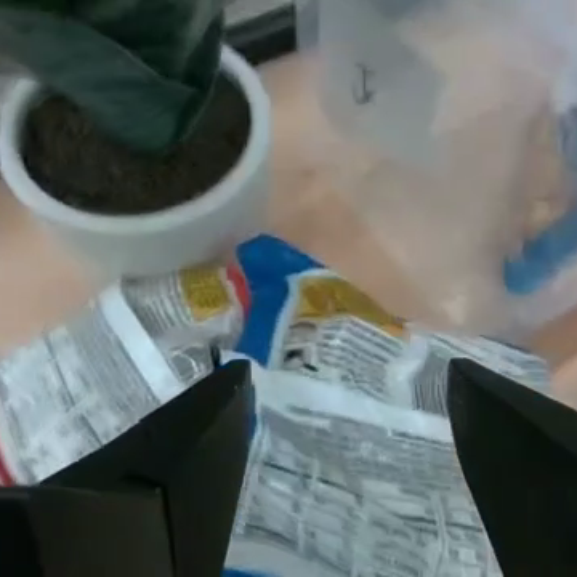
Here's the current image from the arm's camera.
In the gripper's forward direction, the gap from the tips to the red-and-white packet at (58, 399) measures 1.9 in.
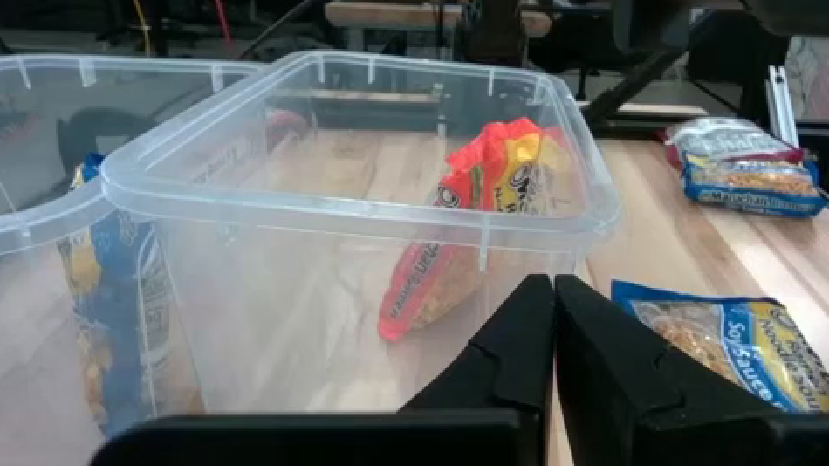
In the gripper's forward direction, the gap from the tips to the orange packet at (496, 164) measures 9.8 in.
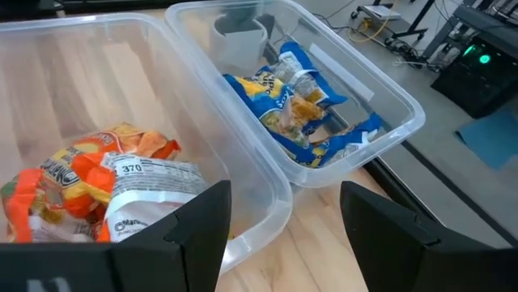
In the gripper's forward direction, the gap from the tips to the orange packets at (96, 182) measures 2.6 in.
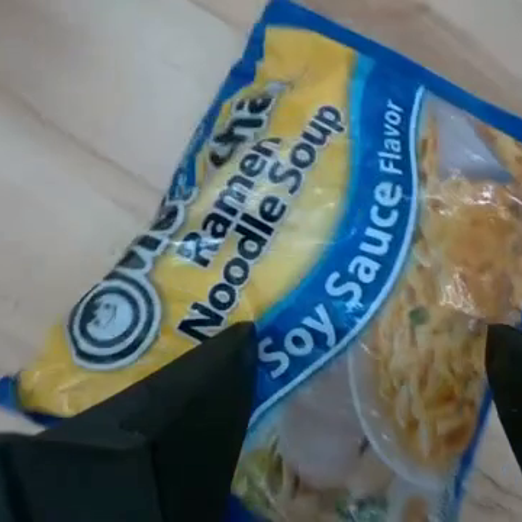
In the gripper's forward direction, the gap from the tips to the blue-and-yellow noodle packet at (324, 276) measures 0.5 in.
